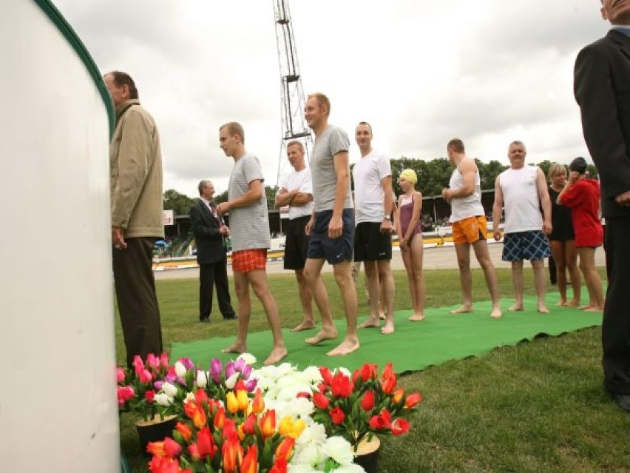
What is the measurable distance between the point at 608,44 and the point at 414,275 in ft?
11.6

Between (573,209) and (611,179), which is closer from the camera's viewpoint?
(611,179)

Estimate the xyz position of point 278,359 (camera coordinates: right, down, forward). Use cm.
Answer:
(-30, 100, 397)

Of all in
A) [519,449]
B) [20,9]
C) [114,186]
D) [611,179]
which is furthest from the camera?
[114,186]

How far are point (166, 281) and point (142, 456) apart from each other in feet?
57.0

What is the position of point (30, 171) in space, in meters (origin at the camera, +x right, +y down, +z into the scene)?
(-0.62, -0.14, 1.05)

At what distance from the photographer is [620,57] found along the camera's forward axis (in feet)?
8.68

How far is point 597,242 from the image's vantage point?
5398 mm

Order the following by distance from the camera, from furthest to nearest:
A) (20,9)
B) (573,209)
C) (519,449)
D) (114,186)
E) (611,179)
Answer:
(573,209) → (114,186) → (611,179) → (519,449) → (20,9)

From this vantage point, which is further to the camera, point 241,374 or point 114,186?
point 114,186

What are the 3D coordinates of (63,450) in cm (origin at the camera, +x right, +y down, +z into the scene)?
(-59, 50, 114)

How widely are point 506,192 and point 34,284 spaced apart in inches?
232

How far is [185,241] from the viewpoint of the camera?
56.5m

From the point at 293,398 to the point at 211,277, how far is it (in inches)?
214

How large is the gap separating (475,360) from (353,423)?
2.07m

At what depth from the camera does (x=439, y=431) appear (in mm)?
2318

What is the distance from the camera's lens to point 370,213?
5.21 meters

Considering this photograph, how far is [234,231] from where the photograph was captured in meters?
4.24

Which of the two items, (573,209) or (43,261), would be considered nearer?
(43,261)

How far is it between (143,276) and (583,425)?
2.66 m

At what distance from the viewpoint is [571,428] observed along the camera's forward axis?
2.26 m

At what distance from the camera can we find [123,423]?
2844mm

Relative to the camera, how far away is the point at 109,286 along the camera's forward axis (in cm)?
159
